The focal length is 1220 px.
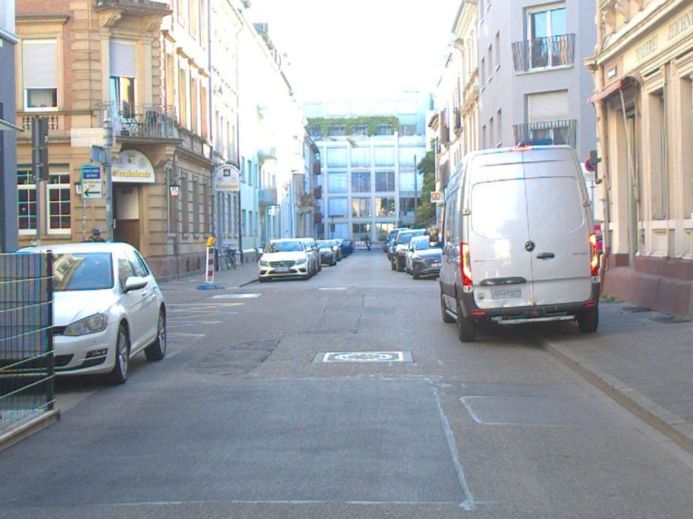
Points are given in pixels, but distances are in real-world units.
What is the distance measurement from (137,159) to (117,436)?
31.1m

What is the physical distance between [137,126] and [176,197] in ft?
12.3

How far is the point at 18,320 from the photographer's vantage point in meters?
10.6

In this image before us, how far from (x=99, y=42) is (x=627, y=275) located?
21848 millimetres

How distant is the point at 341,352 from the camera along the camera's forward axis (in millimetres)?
15962

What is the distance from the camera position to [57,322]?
10.5 meters

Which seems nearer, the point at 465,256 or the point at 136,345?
the point at 136,345

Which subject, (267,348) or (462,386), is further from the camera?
(267,348)

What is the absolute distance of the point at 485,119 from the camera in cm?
5105

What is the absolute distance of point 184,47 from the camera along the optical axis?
46.3 metres

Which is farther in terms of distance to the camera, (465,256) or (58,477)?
(465,256)

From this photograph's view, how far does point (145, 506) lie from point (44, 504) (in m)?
0.66

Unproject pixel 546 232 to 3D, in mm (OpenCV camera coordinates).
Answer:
(2776, -359, 16906)

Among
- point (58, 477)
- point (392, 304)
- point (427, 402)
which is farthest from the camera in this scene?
point (392, 304)

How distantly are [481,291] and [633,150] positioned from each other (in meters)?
8.45

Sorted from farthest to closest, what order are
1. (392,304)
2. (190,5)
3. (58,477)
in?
(190,5)
(392,304)
(58,477)

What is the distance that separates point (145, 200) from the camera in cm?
4040

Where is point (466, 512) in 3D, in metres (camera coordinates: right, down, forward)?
(0.65, 1.31, 6.64)

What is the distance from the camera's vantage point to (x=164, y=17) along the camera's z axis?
130 ft

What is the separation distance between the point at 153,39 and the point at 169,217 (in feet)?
18.7

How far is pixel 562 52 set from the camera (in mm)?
43275

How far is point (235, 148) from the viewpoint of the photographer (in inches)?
2508

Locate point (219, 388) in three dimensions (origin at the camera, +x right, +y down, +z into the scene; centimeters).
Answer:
(-127, 123, 1225)
